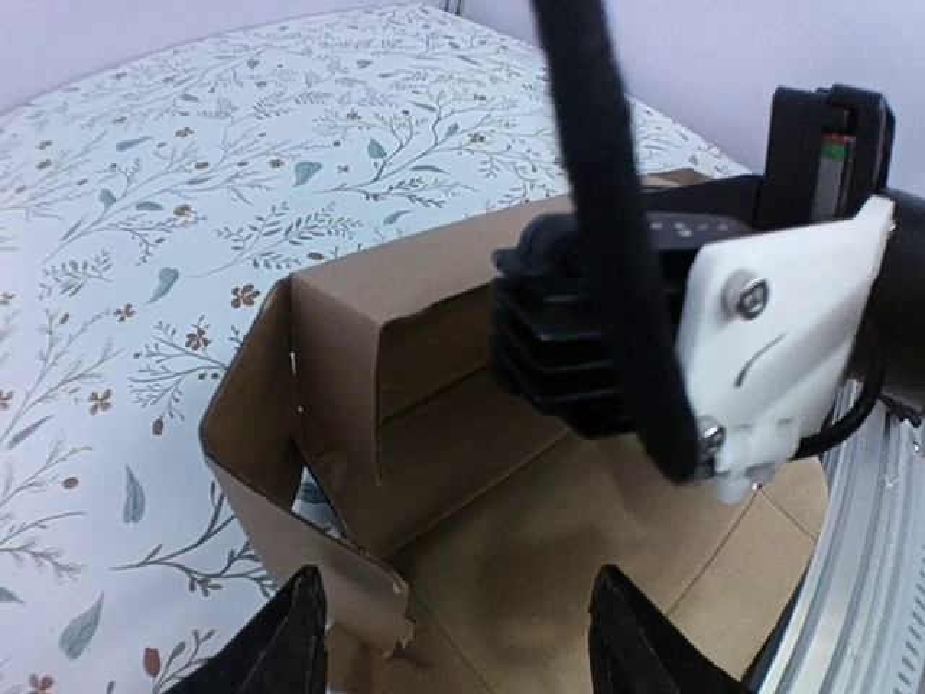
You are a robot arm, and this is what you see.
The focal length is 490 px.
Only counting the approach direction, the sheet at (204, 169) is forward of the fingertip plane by 26.5 centimeters.
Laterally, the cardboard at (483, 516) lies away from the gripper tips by 1.0 centimeters to the right.
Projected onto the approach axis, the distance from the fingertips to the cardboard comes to 8.2 centimeters.
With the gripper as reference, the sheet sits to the left.
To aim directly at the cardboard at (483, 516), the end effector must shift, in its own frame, down.
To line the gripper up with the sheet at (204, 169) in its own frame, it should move 18.2 centimeters to the left and 6.9 centimeters up.
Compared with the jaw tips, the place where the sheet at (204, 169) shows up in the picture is higher.
